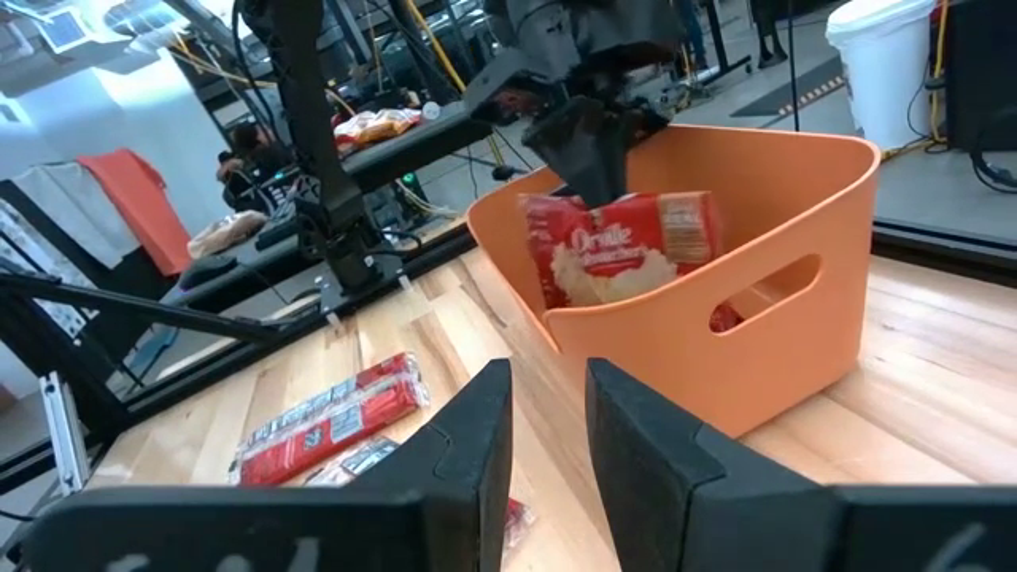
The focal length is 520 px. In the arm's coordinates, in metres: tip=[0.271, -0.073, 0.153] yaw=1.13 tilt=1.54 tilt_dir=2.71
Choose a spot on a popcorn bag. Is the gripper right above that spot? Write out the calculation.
Popcorn bag: at (609, 251)
Spot straight below the gripper: below the image
Gap right in the image ≈ 0.034 m
Gap up in the image ≈ 0.209 m
Image right, in the arm's axes = (cos(yaw), sin(yaw)) = (cos(1.13), sin(1.13)) = (0.427, 0.904)
Image up, in the arm's axes = (-sin(yaw), cos(yaw)) = (-0.904, 0.427)
Move = gap right · image right + gap up · image up = 0.034 · (0.427, 0.904) + 0.209 · (-0.904, 0.427) = (-0.174, 0.120) m
New position = tip + move = (0.271, -0.073) + (-0.174, 0.120) = (0.097, 0.047) m
Length of the move = √((-0.174)² + 0.120²) = 0.211 m
Lined up (within 0.02 m)? 0.211 ≥ 0.02, so no
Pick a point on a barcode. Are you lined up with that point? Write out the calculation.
Barcode: at (347, 421)
Spot straight below the gripper: below the image
Gap right in the image ≈ -0.213 m
Gap up in the image ≈ 0.264 m
Image right, in the arm's axes = (cos(yaw), sin(yaw)) = (cos(1.13), sin(1.13)) = (0.427, 0.904)
Image up, in the arm's axes = (-sin(yaw), cos(yaw)) = (-0.904, 0.427)
Move = gap right · image right + gap up · image up = -0.213 · (0.427, 0.904) + 0.264 · (-0.904, 0.427) = (-0.330, -0.080) m
New position = tip + move = (0.271, -0.073) + (-0.330, -0.080) = (-0.059, -0.153) m
Length of the move = √((-0.330)² + (-0.080)²) = 0.340 m
Lined up (within 0.02 m)? 0.340 ≥ 0.02, so no
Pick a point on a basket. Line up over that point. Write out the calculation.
Basket: at (788, 181)
Spot straight below the gripper: below the image
Gap right in the image ≈ 0.145 m
Gap up in the image ≈ 0.210 m
Image right, in the arm's axes = (cos(yaw), sin(yaw)) = (cos(1.13), sin(1.13)) = (0.427, 0.904)
Image up, in the arm's axes = (-sin(yaw), cos(yaw)) = (-0.904, 0.427)
Move = gap right · image right + gap up · image up = 0.145 · (0.427, 0.904) + 0.210 · (-0.904, 0.427) = (-0.128, 0.221) m
New position = tip + move = (0.271, -0.073) + (-0.128, 0.221) = (0.143, 0.148) m
Length of the move = √((-0.128)² + 0.221²) = 0.255 m
Lined up to begin with (within 0.02 m)? 0.255 ≥ 0.02, so no
